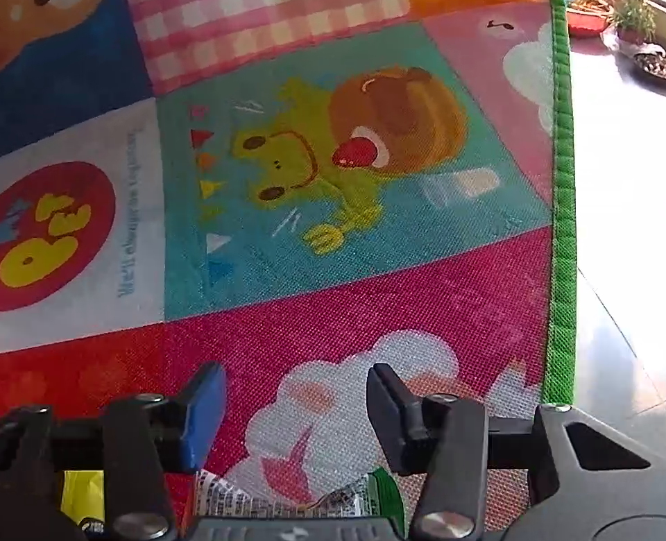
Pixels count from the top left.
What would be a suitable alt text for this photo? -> A robot gripper hovers over a colourful cartoon play mat, with shiny packaging between its jaws.
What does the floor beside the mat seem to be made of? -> Smooth, shiny tiles
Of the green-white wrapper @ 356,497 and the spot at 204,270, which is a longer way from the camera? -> Probably the spot at 204,270.
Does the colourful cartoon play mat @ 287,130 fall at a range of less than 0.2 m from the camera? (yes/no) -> No.
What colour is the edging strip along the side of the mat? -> Bright green
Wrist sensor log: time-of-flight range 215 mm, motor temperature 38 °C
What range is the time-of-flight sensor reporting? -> 215 mm
